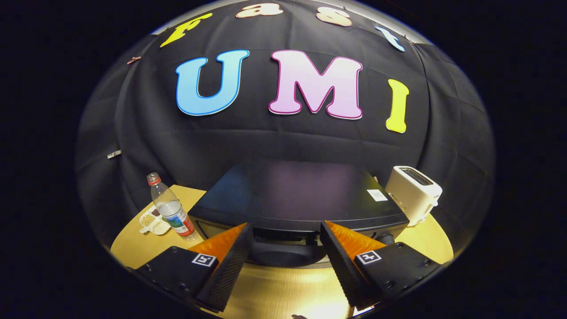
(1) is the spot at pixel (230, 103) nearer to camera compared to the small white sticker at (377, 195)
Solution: No
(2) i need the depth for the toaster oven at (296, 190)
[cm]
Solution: Approximately 22.5 centimeters
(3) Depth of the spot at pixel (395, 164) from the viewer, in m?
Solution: Approximately 0.616 meters
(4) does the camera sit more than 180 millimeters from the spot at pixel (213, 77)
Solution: Yes
